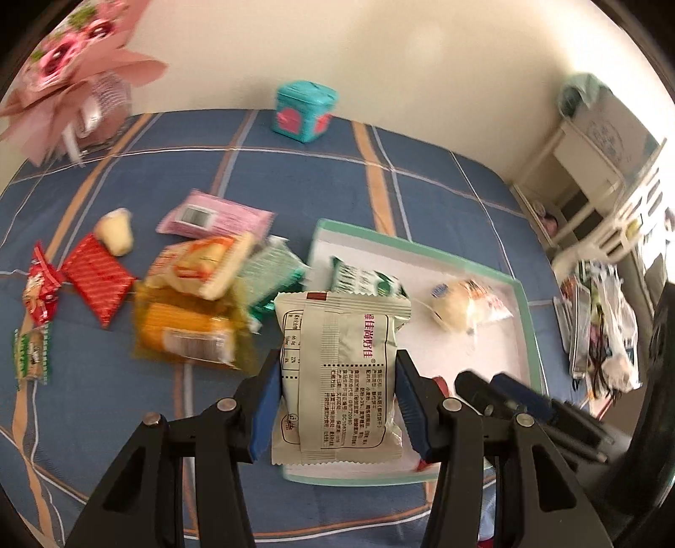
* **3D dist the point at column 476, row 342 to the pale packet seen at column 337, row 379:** 22.9 centimetres
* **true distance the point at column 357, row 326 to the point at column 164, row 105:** 55.3 centimetres
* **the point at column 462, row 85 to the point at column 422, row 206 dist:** 32.8 centimetres
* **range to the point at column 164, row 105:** 32.4 centimetres
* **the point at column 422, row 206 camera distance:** 35.3 centimetres
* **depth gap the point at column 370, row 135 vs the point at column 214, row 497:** 38.7 centimetres
